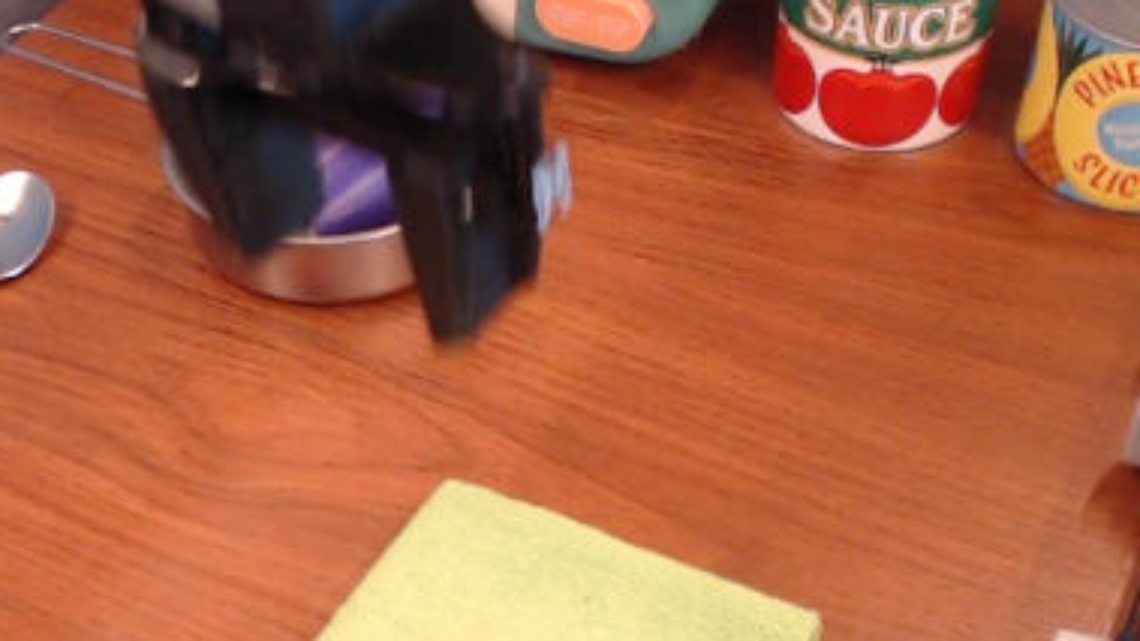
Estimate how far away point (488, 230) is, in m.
0.335
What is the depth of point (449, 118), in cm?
32.4
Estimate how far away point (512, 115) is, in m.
0.315
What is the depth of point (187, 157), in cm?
36.9
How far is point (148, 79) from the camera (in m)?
0.358
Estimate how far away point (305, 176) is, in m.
0.391
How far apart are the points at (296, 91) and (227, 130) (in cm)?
2.4
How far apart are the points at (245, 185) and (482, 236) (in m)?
0.067
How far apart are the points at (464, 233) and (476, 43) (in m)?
0.034
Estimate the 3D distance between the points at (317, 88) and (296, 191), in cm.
4.5
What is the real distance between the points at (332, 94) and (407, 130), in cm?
2.0
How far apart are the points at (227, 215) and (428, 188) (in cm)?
6.9
